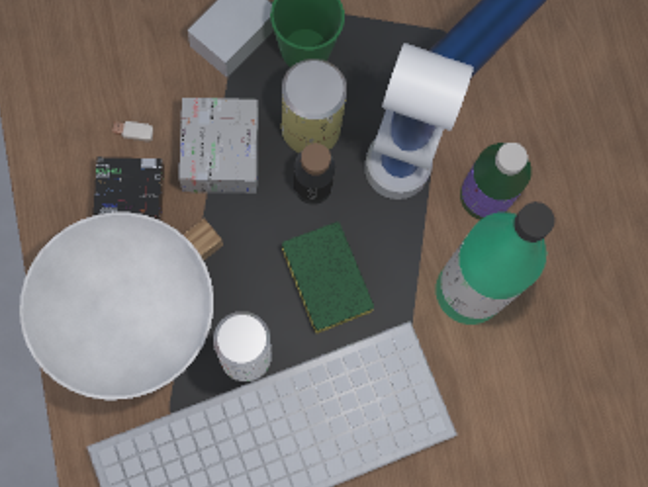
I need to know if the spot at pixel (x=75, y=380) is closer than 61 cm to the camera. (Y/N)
N
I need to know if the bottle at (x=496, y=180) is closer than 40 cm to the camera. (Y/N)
N
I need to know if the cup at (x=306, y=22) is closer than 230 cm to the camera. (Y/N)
Y
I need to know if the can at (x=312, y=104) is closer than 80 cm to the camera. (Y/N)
N
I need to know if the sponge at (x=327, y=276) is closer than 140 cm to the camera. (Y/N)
Y
